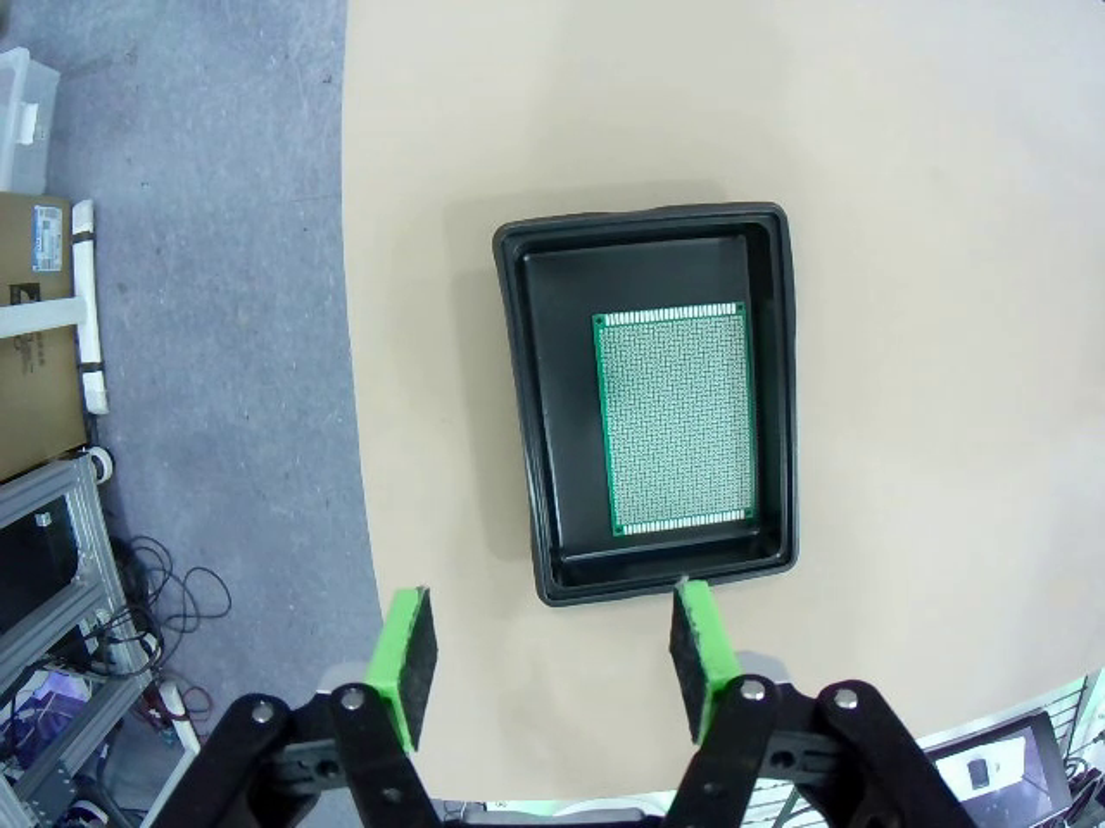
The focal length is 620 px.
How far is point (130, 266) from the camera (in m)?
1.104
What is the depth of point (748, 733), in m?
0.090
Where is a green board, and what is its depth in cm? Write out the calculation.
Pixel: (674, 363)
Edges: (668, 309), (689, 527)
Span in pixels = sqrt((689 - 668)^2 + (527 - 309)^2) = 219 px
Actual span ≈ 11.9 cm
Distance = focal length * actual span / span in pixels = 620 * 11.9 / 219 = 33.7 cm
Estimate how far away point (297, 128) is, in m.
1.057
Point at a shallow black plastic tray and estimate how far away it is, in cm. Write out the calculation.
Pixel: (570, 268)
Edges: (520, 415), (792, 381)
Span in pixels = sqrt((792 - 520)^2 + (415 - 381)^2) = 274 px
Actual span ≈ 13.3 cm
Distance = focal length * actual span / span in pixels = 620 * 13.3 / 274 = 30.1 cm
